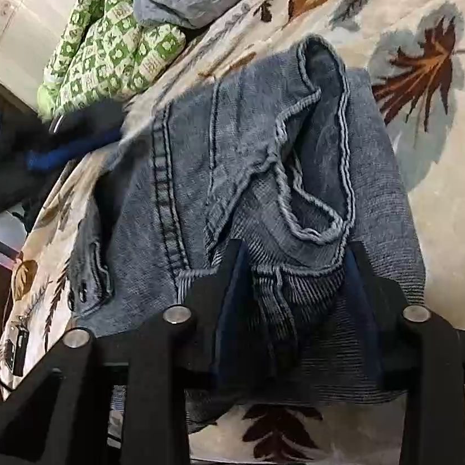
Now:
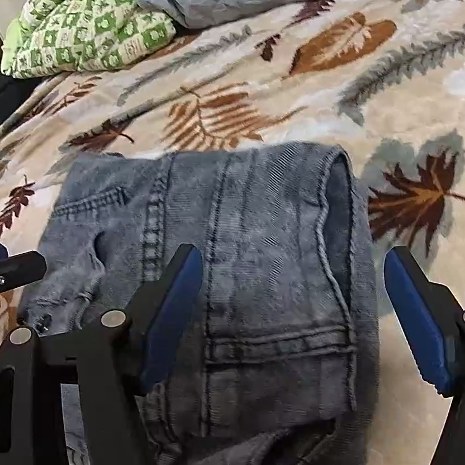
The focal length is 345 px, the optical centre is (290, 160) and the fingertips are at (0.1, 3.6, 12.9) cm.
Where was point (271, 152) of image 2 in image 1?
[259, 64]
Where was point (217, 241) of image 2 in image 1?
[217, 149]
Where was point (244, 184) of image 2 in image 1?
[236, 94]
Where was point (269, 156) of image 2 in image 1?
[257, 67]
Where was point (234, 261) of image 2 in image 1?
[235, 163]
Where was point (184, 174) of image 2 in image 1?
[183, 102]
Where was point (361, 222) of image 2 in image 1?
[361, 96]
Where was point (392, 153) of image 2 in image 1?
[391, 42]
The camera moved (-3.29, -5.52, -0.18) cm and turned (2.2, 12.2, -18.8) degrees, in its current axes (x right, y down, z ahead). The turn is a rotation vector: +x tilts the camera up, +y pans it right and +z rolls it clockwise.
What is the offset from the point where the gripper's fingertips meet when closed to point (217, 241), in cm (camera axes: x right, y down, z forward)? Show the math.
Match in image 1: (217, 149)
Lens distortion: small
Corrected for the turn = (217, 149) rotated by (-2.2, -12.2, 18.8) degrees = (143, 125)
Parallax in y = 125 - 241 = -116 px
Pixels from centre = 125 - 160 = -35 px
Depth = (focal length × move down - pixels from centre × move ahead) / parallax = (345 × (-5.52) - (-35) × (-0.18)) / (-116) = (-1904.4 - 6.3) / (-116) = -1910.7 / (-116) = 16.5 cm
Right of the camera ≈ -3.6 cm
Down from the camera ≈ 4.0 cm
Offset = (right, down, depth) - fingertips = (-3.6, 4.0, 16.5) - (0.1, 3.6, 12.9) = (-3.7, 0.4, 3.6) cm
Is that point where the fingertips would close? no
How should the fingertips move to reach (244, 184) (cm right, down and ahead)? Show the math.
Match in image 1: (236, 94)
Lens distortion: small
Corrected for the turn = (236, 94) rotated by (-2.2, -12.2, 18.8) degrees = (183, 78)
Parallax in y = 78 - 184 = -106 px
Pixels from centre = 78 - 160 = -82 px
Depth = (focal length × move down - pixels from centre × move ahead) / parallax = (345 × (-5.52) - (-82) × (-0.18)) / (-106) = (-1904.4 - 14.76) / (-106) = -1919.16 / (-106) = 18.1 cm
Right of the camera = (x - centre x) × depth / focal length = (244 - 290) × 18.1 / 345 = -2.4 cm
Down from the camera = (y - centre y) × depth / focal length = (184 - 160) × 18.1 / 345 = 1.3 cm
Offset = (right, down, depth) - fingertips = (-2.4, 1.3, 18.1) - (0.1, 3.6, 12.9) = (-2.5, -2.3, 5.2) cm
Is that point where the fingertips would close? no
